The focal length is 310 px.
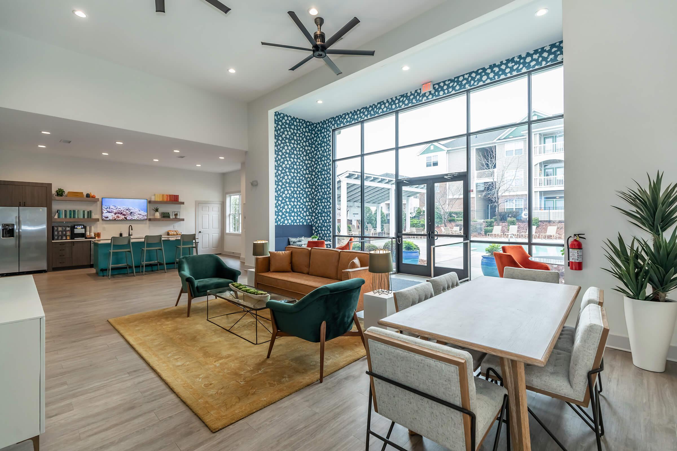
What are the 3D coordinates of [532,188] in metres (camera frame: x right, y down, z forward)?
(3.35, -0.64, 5.39)

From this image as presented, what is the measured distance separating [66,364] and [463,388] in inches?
141

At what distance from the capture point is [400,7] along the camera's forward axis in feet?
14.0

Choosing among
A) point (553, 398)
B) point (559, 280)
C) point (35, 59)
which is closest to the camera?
point (553, 398)

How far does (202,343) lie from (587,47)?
5.19 m

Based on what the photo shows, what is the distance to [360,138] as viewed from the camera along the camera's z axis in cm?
794

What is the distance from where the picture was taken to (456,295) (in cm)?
239

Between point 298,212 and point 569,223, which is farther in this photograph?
point 298,212

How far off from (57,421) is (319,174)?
729cm

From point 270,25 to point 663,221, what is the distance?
5.23 meters

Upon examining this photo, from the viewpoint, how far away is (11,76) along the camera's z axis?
4.75 meters

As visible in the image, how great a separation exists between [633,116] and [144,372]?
5.26 meters

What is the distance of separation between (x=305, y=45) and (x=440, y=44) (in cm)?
221

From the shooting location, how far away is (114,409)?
2.27 metres

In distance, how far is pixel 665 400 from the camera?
2.28 m

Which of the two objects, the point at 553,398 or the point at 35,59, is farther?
the point at 35,59

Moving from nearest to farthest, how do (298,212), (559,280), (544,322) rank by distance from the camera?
(544,322)
(559,280)
(298,212)

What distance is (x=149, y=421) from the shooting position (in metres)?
2.13

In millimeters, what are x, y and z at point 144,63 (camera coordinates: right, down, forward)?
(-3534, -2953, 5699)

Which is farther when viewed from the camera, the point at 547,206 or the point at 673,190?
the point at 547,206

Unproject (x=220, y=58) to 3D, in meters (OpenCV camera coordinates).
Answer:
(-2.10, -2.97, 5.56)

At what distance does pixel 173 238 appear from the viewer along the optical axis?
28.3ft

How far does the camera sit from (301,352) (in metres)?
3.17
